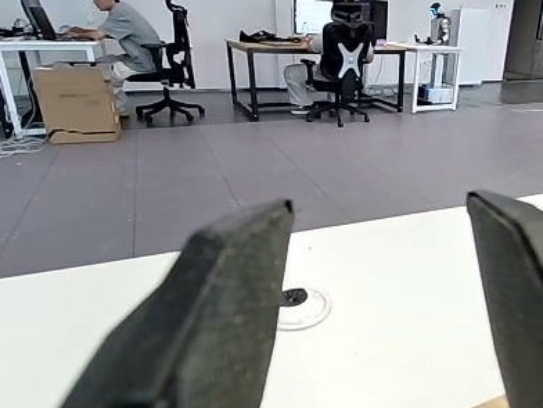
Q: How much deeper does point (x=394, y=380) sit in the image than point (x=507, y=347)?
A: about 23.0 centimetres
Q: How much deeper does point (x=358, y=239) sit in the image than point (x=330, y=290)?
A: about 7.6 centimetres
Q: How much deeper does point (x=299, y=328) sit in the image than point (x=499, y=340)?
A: about 28.3 centimetres
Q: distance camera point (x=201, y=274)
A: about 6.7 centimetres
